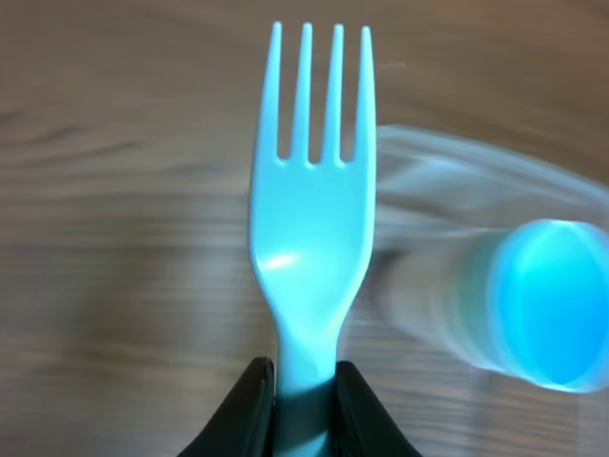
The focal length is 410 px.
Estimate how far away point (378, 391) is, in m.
0.285
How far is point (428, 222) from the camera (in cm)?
30.8
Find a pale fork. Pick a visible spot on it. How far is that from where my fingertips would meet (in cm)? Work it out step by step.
Where the fingertips would meet: pixel (302, 376), depth ≈ 9.5 cm
Pale fork: pixel (311, 226), depth ≈ 9.8 cm
Ahead = object depth - fingertip depth = 9.8 - 9.5 = 0.3 cm
Right of the fingertips ≈ 0.2 cm
Down from the fingertips ≈ -3.5 cm
Total distance = √(ahead² + right² + down²) = √(0.3² + 0.2² + (-3.5)²) = 3.5 cm
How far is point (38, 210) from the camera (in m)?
0.224
